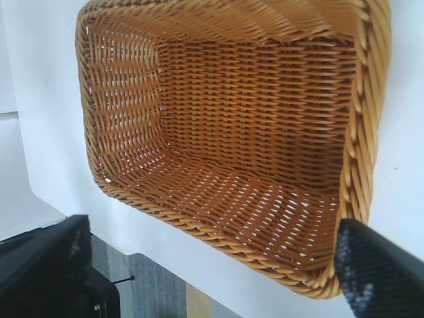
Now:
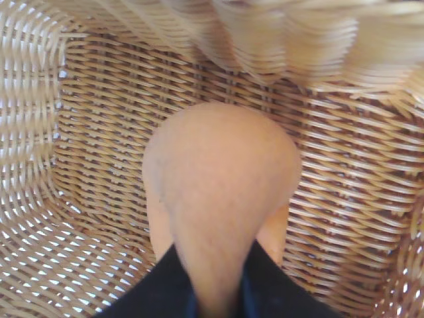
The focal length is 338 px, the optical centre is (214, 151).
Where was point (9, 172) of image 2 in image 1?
[139, 132]
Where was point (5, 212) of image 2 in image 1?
[140, 155]
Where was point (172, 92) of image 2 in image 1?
[215, 65]
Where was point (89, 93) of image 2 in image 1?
[173, 77]
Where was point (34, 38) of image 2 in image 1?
[141, 52]
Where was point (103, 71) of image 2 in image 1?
[178, 63]
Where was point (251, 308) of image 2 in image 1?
on the gripper
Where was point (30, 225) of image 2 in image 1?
[153, 162]
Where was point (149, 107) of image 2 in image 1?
[204, 78]
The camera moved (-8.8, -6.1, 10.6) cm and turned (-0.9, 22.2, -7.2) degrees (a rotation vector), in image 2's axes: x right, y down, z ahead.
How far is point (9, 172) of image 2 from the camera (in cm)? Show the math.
Match in image 1: (139, 132)
Lens distortion: small
With the camera's turn undone = (139, 132) rotated by (0.9, -22.2, 7.2) degrees = (-16, 102)
Disparity in y = 102 - 172 = -70 px
Pixels from centre = 102 - 151 = -49 px
Depth = (focal length · move down - pixels from centre · move ahead) / disparity = (338 · (-6.1) - (-49) · 10.6) / (-70) = (-2061.8 - (-519.4)) / (-70) = -1542.4 / (-70) = 22.0 cm
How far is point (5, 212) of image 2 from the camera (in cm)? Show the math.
Match in image 1: (140, 155)
Lens distortion: small
With the camera's turn undone = (140, 155) rotated by (0.9, -22.2, 7.2) degrees = (-18, 129)
Disparity in y = 129 - 212 = -83 px
Pixels from centre = 129 - 151 = -22 px
Depth = (focal length · move down - pixels from centre · move ahead) / disparity = (338 · (-6.1) - (-22) · 10.6) / (-83) = (-2061.8 - (-233.2)) / (-83) = -1828.6 / (-83) = 22.0 cm
